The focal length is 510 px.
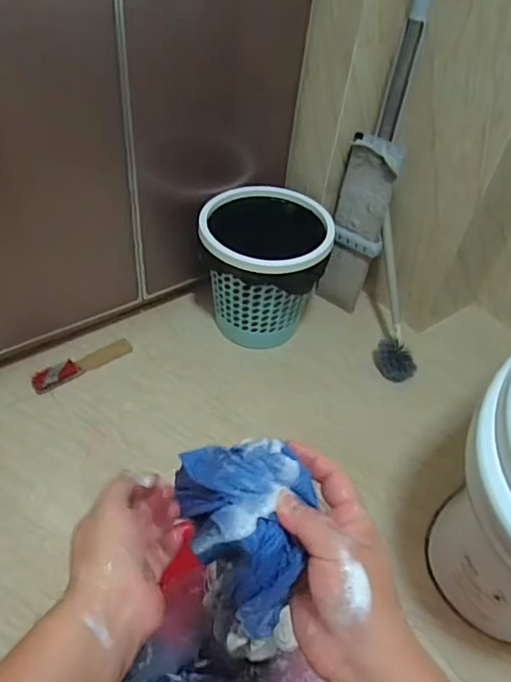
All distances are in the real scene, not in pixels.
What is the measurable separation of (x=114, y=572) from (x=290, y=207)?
0.889 meters

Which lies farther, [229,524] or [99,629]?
[229,524]

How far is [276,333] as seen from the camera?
3.580ft

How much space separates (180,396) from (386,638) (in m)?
0.784

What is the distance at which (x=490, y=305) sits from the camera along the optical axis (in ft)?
4.053

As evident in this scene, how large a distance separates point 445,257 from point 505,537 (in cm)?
66.7

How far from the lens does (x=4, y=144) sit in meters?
0.863

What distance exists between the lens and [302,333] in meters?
1.162

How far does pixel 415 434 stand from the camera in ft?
3.246

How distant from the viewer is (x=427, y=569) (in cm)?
83.9

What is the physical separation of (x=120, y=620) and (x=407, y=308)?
101.7cm

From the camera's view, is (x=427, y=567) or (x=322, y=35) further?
(x=322, y=35)

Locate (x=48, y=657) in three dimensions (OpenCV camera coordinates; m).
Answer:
(-0.113, 0.173, 0.280)

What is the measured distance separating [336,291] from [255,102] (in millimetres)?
620

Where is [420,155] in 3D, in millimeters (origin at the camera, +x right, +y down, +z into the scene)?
(326, -368, 1012)

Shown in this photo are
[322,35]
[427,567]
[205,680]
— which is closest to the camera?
[205,680]

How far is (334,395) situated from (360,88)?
0.597 meters

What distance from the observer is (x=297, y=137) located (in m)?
1.099

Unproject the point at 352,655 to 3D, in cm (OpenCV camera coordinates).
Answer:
(5.6, 18.1, 29.5)

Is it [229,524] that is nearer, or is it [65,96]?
[229,524]

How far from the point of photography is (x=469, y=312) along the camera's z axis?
1.299 metres

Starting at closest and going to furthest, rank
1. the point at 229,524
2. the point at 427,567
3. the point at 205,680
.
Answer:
the point at 229,524
the point at 205,680
the point at 427,567

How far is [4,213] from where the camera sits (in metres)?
0.903
